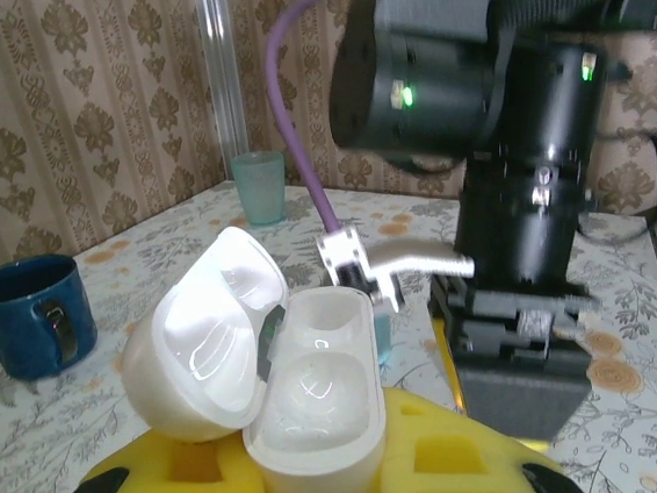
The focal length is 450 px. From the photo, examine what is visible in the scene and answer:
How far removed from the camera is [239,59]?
33.30 inches

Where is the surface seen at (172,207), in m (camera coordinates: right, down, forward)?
(-0.283, -0.070, 0.812)

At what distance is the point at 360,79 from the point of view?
7.18 inches

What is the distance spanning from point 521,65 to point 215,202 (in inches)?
25.80

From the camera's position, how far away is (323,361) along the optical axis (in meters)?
0.08

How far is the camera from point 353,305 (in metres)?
0.10

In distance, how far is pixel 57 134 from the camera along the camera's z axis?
0.61m

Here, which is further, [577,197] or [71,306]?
[71,306]

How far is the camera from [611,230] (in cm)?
57.9

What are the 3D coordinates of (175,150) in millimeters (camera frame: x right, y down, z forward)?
(-274, -172, 803)

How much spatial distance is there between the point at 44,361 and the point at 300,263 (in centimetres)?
28.8

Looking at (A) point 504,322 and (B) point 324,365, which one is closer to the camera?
(B) point 324,365

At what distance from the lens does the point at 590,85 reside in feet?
0.65

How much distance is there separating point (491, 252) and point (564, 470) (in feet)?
0.54

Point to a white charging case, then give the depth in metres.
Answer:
[313, 399], 0.072 metres

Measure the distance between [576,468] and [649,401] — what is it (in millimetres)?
91

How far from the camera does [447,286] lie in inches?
9.13

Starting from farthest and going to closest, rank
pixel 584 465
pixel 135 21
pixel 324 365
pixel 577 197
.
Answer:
pixel 135 21 → pixel 584 465 → pixel 577 197 → pixel 324 365
